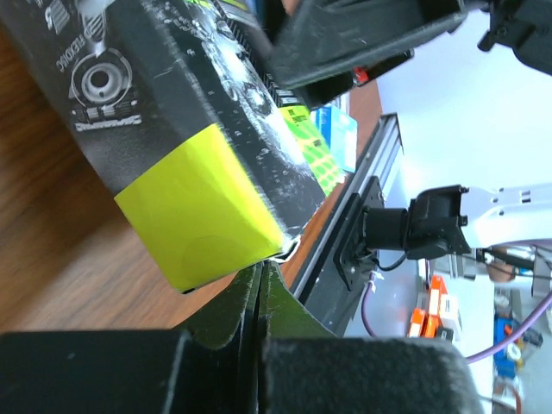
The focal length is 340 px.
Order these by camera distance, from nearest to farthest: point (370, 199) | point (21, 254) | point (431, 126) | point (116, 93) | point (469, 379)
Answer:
point (469, 379), point (116, 93), point (21, 254), point (370, 199), point (431, 126)

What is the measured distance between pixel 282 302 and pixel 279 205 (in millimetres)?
35

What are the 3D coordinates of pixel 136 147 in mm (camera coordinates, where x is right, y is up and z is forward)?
(-48, 21, 110)

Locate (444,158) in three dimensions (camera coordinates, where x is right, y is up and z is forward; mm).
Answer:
(341, 108, 700)

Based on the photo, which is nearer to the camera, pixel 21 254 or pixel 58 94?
pixel 58 94

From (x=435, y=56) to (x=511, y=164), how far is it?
26.0cm

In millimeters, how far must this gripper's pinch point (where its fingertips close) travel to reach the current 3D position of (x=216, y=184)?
55

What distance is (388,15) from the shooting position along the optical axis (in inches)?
5.34

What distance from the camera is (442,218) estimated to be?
41.4 centimetres

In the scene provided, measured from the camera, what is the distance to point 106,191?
0.617 feet

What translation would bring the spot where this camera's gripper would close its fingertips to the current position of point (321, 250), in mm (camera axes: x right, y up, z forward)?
(58, -26, 272)

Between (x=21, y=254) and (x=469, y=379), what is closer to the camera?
(x=469, y=379)

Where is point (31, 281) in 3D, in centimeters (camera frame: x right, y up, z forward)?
(-11.9, -3.4, 15.7)

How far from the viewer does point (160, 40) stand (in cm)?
10.1

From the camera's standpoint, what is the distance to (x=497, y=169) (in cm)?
66.6

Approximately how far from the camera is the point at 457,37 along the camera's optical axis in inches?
21.95

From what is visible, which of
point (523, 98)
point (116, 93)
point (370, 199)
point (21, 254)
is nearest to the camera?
point (116, 93)

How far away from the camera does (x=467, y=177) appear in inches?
27.75

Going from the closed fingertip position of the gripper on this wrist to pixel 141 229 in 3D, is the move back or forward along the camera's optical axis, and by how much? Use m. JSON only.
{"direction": "back", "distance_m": 0.030}

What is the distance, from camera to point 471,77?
0.59 meters

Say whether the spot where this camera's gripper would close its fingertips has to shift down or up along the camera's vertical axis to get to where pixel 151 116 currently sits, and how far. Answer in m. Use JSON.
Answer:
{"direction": "up", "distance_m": 0.054}

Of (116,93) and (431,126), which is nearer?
(116,93)

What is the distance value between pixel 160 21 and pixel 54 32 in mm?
40

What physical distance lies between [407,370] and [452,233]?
424mm

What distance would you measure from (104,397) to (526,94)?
72.1 centimetres

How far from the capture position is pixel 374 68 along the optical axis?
0.655 ft

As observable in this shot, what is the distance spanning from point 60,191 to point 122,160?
0.08 m
